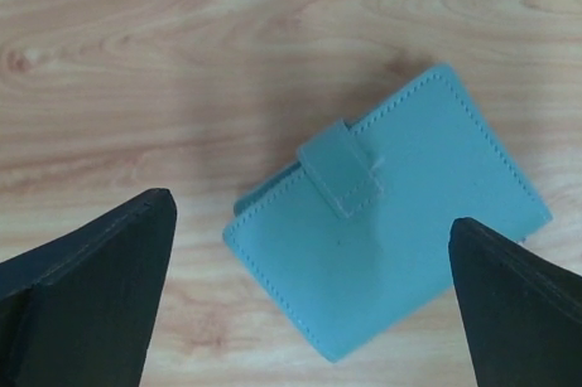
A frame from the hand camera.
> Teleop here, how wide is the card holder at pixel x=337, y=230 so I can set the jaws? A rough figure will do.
102 millimetres
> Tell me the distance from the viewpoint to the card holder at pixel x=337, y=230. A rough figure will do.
204 millimetres
